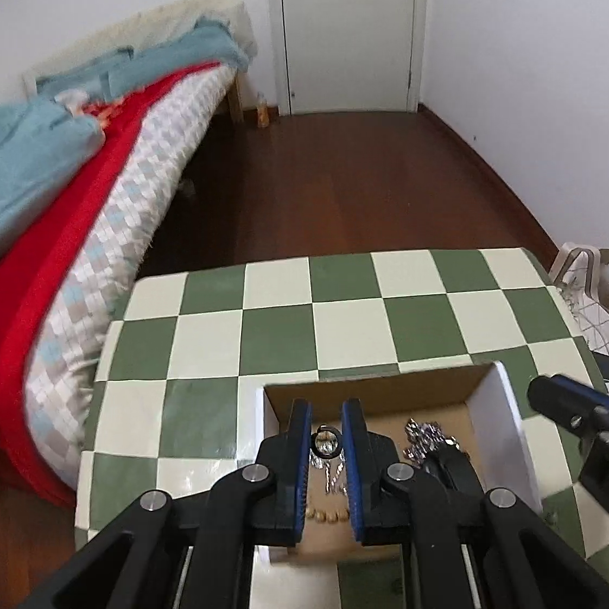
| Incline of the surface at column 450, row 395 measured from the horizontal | 85 degrees |
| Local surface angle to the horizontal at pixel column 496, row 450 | 90 degrees |
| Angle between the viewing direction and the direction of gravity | 39 degrees |
